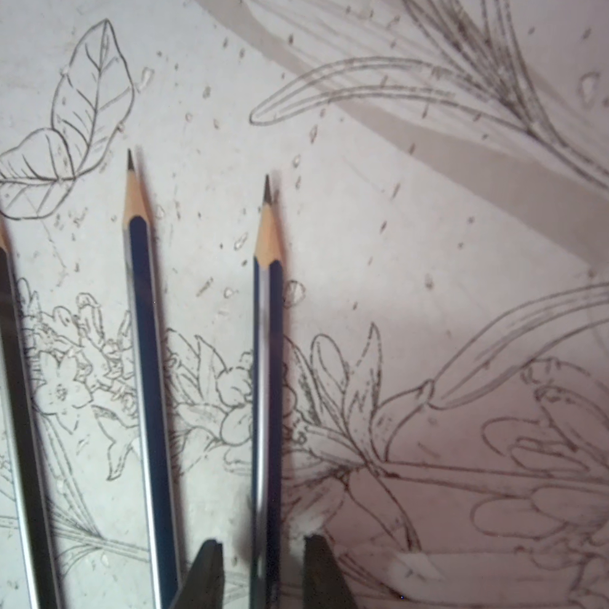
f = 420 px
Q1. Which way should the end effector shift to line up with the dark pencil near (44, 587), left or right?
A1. Left

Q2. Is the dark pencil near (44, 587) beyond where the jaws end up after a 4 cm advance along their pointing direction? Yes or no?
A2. No

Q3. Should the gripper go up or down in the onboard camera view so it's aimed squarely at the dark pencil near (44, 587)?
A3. Down

